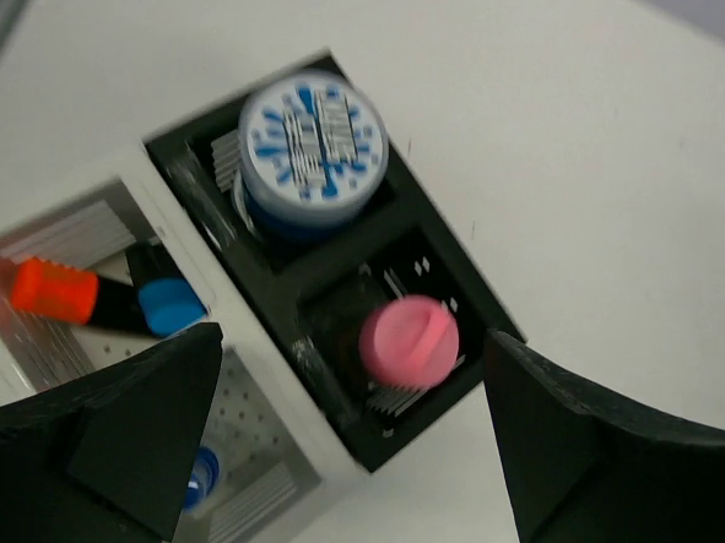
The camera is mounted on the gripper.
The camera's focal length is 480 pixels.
Q: Is it the case that the point at 244,384 is closer to the camera than the point at 274,248?
A: Nope.
Q: I'd like the distance from the camera to the point at 257,224. In inches, please.
A: 9.1 in.
Q: Can you tell me whether the point at 364,132 or the point at 156,395 is closer to the camera?
A: The point at 156,395.
